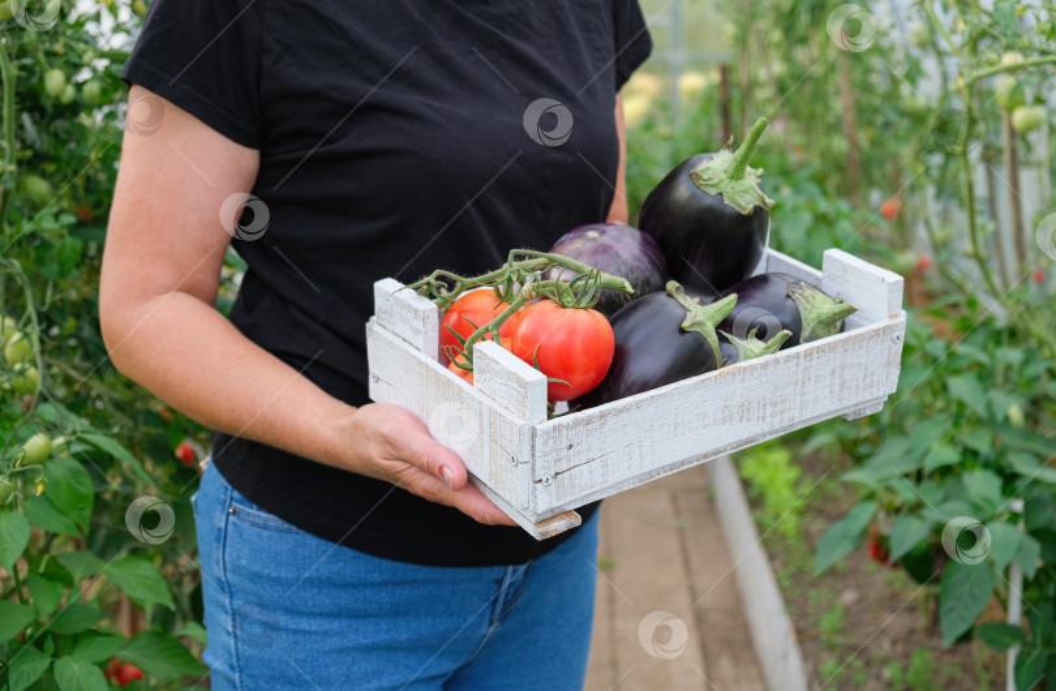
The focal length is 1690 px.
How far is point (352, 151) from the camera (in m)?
1.31
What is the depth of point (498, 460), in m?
1.19
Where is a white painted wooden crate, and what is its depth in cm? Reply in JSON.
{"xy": [636, 421], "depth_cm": 119.4}
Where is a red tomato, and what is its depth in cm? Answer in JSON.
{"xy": [565, 346], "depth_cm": 118.4}
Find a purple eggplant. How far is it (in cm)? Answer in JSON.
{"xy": [711, 217], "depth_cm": 131.5}
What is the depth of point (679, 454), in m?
1.23
